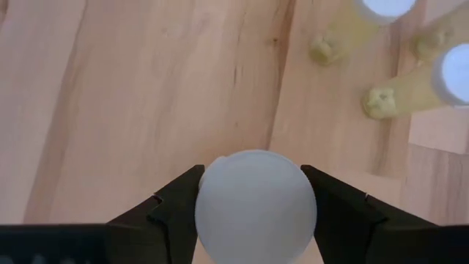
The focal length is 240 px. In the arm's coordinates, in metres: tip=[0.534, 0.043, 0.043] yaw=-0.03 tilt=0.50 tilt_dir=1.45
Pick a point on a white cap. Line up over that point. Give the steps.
White cap: at (450, 76)
Spot straight below the gripper: (257, 174)
Error right in the image ~ 0.081 m
Error up in the image ~ 0.041 m
Image right, in the arm's axes = (cos(yaw), sin(yaw)) = (cos(-0.03), sin(-0.03)) = (1.000, -0.030)
Image up, in the arm's axes = (-sin(yaw), cos(yaw)) = (0.030, 1.000)
Move = error right * image right + error up * image up = 0.081 * (1.000, -0.030) + 0.041 * (0.030, 1.000) = (0.082, 0.039) m
Goal = tip + move = (0.534, 0.043) + (0.082, 0.039) = (0.616, 0.082) m
Distance to move = sqrt(0.082**2 + 0.039**2) = 0.091 m
Lined up to begin with (within 0.02 m)? 0.091 >= 0.02, so no
